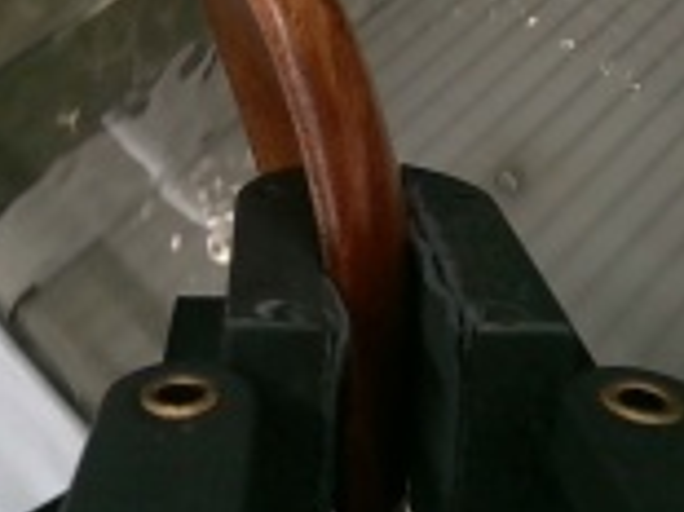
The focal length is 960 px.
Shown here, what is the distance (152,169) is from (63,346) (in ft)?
0.19

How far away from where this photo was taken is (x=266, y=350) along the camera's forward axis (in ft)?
0.24

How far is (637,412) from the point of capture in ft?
0.23

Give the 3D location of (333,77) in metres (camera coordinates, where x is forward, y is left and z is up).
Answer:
(0.087, 0.001, 0.016)

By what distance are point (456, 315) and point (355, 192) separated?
0.053ft

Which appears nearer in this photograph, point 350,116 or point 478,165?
point 350,116

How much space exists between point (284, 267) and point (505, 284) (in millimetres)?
19

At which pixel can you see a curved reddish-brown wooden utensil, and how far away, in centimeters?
(297, 41), 8.8 centimeters

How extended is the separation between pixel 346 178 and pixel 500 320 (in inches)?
0.81

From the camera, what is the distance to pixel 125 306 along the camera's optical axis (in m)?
0.26

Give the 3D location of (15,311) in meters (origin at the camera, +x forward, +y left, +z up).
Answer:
(0.259, 0.090, -0.015)

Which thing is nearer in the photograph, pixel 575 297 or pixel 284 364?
pixel 284 364

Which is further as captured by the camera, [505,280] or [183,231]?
[183,231]

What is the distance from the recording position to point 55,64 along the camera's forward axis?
24.3 centimetres

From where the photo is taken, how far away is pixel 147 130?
272mm

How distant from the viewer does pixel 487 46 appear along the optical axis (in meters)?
0.30

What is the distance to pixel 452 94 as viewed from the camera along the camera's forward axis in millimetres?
289

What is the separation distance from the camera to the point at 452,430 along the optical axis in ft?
0.25
